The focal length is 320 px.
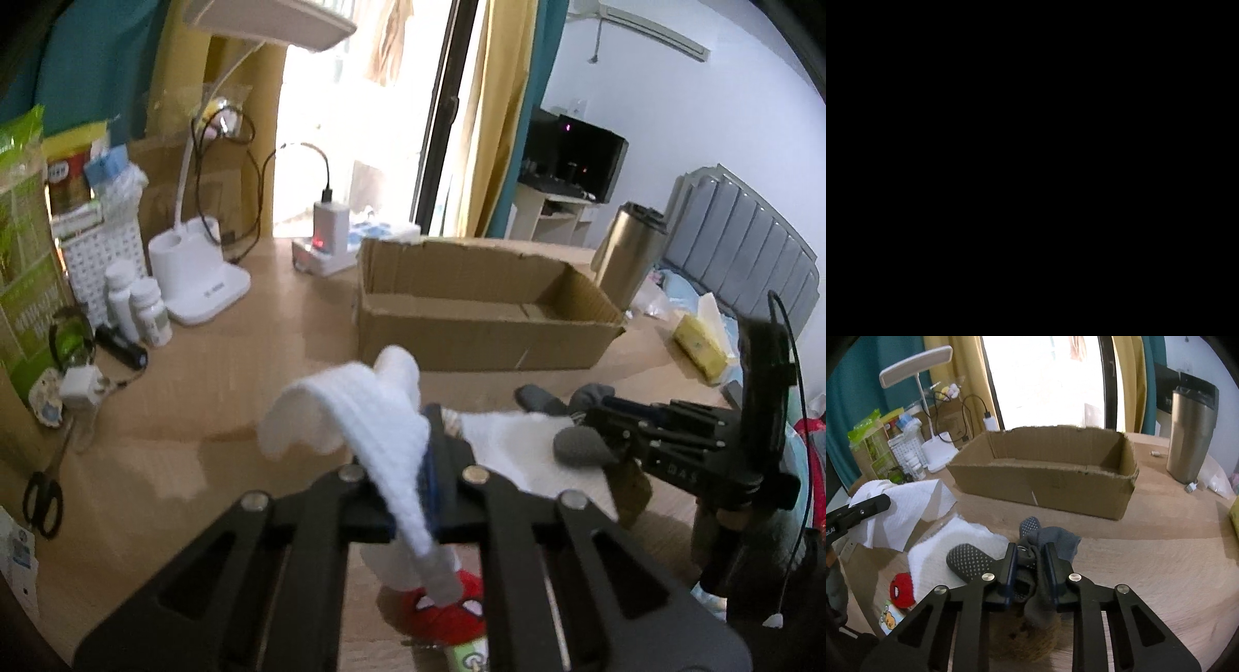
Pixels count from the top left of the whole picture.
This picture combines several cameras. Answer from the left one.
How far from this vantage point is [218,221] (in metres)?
0.351

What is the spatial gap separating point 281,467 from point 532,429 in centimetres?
17.1

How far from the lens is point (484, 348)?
259 mm

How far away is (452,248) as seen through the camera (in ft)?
1.077

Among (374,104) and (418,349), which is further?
(374,104)

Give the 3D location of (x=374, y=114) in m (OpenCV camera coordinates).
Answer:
(-0.190, -1.144, 1.360)

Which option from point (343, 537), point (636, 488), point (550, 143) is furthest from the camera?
point (550, 143)

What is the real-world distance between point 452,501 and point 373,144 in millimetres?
1835

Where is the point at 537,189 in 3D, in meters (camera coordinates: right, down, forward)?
(0.524, -0.597, 1.151)

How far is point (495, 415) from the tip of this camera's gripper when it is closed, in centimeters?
10.0

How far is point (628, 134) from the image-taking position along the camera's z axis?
1361mm

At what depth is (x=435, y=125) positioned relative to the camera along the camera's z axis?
1049 mm

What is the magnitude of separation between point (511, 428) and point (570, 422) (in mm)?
53

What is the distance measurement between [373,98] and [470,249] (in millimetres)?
1501

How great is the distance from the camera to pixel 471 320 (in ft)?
0.752

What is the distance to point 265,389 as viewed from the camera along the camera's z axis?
23.2 cm

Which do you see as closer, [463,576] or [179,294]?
[463,576]

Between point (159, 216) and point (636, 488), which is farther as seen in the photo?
point (159, 216)

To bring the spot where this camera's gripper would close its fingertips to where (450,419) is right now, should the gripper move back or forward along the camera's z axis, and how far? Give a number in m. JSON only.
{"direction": "forward", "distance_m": 0.078}

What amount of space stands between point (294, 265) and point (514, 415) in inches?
12.50

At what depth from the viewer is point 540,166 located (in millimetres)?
1506

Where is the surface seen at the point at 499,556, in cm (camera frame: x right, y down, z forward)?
(1.8, 4.5, 5.0)

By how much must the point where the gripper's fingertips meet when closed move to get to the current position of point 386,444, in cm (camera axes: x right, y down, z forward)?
(-0.7, -0.2, -3.9)

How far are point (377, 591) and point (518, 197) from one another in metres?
1.384

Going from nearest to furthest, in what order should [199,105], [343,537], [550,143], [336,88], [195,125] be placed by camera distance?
[343,537]
[195,125]
[199,105]
[336,88]
[550,143]

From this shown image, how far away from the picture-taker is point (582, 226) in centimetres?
163.7

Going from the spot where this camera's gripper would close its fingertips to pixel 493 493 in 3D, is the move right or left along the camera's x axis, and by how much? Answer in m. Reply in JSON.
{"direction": "right", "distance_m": 0.021}
